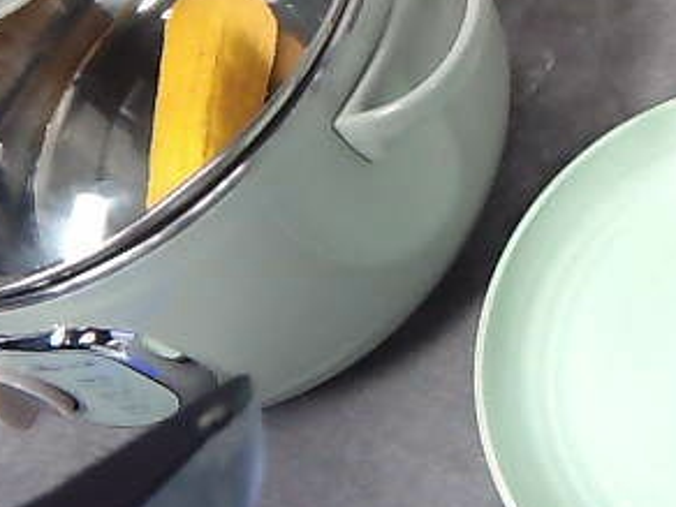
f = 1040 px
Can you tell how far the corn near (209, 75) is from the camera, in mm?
419 mm
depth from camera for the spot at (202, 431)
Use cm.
11 cm
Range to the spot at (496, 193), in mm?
437 mm
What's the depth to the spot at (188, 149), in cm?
40 cm
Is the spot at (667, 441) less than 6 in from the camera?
nope
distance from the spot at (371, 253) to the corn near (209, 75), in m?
0.11 m
